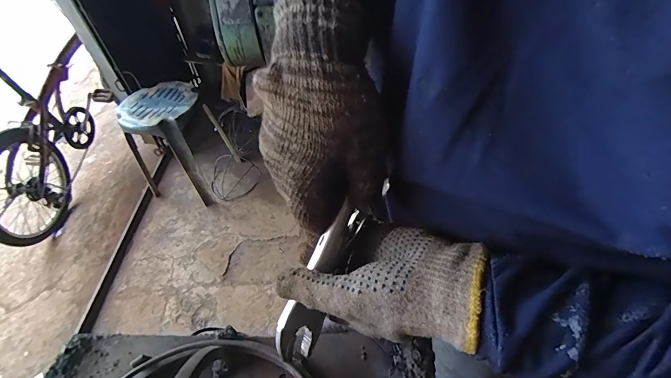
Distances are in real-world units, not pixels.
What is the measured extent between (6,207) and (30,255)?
0.272 meters

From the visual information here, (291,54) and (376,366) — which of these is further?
(376,366)

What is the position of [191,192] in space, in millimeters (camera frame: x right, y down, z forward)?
(-674, 16, 1607)

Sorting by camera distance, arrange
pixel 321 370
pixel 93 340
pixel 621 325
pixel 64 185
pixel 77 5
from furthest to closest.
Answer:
pixel 64 185 → pixel 77 5 → pixel 93 340 → pixel 321 370 → pixel 621 325

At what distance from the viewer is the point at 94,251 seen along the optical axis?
142.6 cm

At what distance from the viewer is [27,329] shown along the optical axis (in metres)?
1.249

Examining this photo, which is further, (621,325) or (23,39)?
(23,39)

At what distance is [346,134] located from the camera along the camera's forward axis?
222 millimetres

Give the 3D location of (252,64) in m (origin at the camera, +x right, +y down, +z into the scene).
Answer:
(-0.358, -0.542, 1.486)

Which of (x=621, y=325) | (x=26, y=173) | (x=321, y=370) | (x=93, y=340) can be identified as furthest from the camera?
(x=26, y=173)

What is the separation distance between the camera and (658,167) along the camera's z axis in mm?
137

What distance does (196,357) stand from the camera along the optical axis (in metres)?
0.249

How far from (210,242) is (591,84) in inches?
55.98

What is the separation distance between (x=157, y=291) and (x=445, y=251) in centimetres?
132.0

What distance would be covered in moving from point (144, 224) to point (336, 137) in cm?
149.8

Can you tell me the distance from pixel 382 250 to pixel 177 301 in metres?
1.199

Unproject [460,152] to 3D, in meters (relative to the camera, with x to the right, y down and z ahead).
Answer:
(0.078, -0.022, 0.213)

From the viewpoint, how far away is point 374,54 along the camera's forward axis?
243mm

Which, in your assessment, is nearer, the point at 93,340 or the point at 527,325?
the point at 527,325

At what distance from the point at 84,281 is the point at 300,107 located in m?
1.530

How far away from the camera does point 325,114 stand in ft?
0.714

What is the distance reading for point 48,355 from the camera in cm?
116.8

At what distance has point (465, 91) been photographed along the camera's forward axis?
0.632 feet
